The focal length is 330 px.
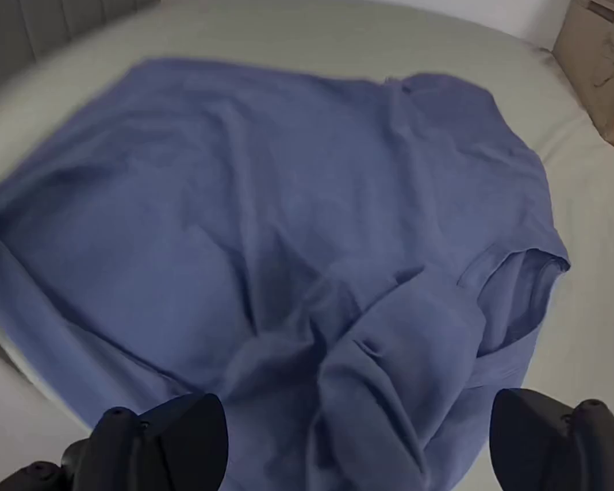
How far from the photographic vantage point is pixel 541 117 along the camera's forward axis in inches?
15.73

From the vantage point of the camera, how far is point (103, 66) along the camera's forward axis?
0.528 m

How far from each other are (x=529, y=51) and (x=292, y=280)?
0.941 meters

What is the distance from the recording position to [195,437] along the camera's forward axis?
0.278 ft

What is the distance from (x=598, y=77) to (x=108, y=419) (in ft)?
2.725

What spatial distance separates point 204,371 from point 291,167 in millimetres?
195

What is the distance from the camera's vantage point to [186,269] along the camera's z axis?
0.729ft

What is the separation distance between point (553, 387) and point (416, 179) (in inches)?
8.16

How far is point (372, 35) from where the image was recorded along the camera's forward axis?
1.876ft

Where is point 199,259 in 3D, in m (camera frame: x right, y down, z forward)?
(-0.077, 0.009, 0.227)

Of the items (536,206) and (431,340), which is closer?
(431,340)

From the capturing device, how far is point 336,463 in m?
0.131

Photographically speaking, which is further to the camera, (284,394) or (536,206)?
(536,206)

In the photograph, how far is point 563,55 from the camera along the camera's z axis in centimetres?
62.6

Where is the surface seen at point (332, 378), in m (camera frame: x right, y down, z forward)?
(0.011, 0.063, 0.147)

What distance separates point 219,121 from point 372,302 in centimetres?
26.3

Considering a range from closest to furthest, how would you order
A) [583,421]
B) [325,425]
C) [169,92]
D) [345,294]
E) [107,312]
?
[583,421] → [325,425] → [345,294] → [107,312] → [169,92]

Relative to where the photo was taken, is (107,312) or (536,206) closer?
(107,312)

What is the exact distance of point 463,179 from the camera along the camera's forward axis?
29.1cm

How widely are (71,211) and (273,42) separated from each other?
45.7 cm

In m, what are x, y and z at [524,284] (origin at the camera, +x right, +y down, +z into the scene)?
(0.166, 0.030, 0.213)

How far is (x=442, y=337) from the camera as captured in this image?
153 millimetres

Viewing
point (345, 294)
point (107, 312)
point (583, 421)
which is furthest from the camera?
point (107, 312)
